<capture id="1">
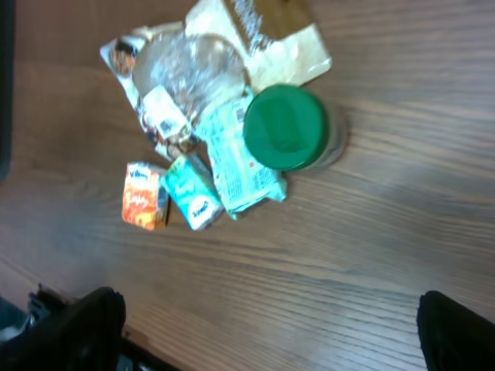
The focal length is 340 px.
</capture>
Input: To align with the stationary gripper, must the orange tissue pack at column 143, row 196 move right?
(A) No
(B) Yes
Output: (B)
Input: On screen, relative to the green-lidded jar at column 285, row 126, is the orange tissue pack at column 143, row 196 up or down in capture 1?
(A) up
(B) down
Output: (B)
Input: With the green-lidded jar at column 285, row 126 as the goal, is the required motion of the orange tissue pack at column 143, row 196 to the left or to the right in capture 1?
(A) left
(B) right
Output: (B)
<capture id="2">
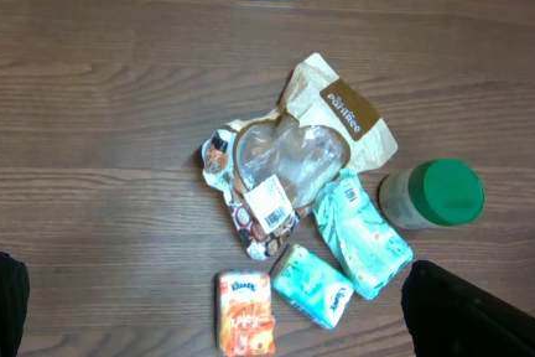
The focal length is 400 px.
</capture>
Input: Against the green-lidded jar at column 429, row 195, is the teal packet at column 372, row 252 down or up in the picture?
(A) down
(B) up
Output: (A)
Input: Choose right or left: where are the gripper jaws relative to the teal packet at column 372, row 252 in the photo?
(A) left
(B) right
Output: (A)
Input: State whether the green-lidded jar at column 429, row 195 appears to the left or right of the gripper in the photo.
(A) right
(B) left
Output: (A)
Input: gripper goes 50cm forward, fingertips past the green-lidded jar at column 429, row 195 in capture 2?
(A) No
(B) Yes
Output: (B)
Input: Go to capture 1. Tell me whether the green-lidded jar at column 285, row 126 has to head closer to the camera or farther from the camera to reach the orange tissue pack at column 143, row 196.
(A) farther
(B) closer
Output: (A)
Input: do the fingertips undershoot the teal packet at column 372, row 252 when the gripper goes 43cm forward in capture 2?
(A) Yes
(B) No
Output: (B)
